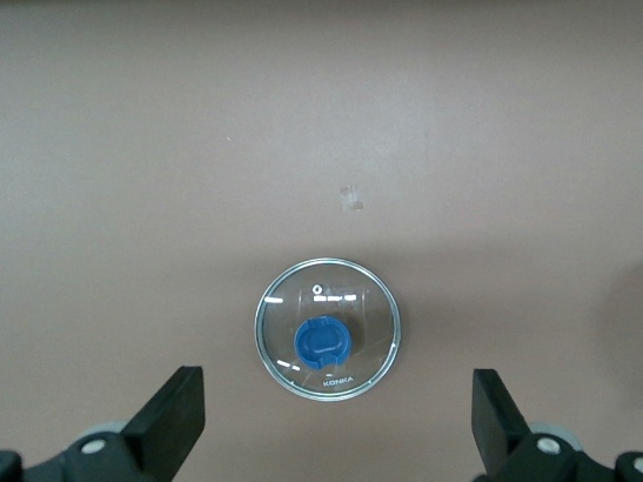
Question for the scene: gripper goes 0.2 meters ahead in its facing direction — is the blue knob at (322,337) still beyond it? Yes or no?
Yes
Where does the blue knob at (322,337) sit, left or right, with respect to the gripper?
Left
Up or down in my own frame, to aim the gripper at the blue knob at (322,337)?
Down
